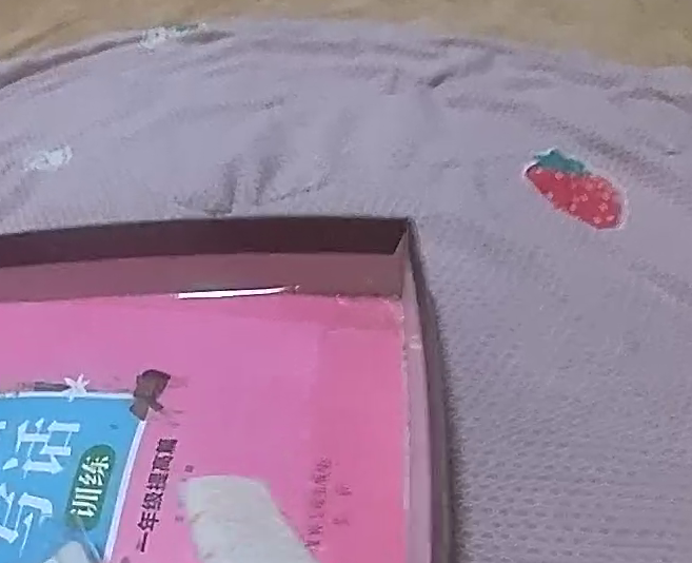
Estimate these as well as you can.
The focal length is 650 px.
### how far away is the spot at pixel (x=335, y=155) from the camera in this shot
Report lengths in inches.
The depth is 14 inches.

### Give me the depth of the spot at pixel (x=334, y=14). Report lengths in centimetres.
It's 61 centimetres away.

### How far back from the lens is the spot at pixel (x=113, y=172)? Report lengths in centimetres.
Estimated at 36 centimetres.

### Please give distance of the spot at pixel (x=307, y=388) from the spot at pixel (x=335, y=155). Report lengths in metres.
I'd say 0.17 metres.

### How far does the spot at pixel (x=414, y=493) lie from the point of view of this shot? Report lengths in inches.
Roughly 8 inches.

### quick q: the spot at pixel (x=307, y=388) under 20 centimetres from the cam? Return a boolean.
false

